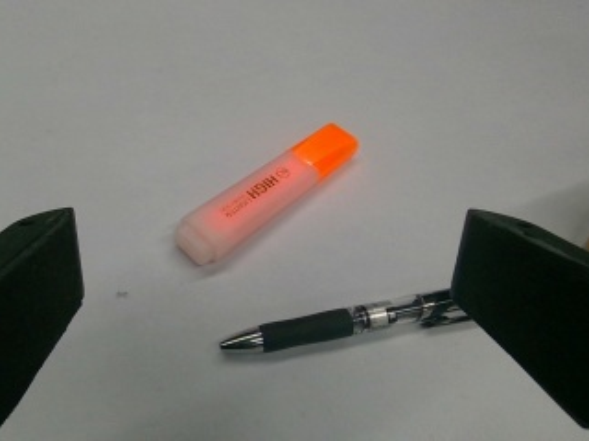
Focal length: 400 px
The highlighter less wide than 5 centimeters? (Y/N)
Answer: Y
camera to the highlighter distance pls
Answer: That's 17.6 centimeters.
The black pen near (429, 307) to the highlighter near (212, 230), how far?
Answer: Just about 10.1 centimeters.
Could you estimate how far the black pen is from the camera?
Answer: 17.5 centimeters from the camera.
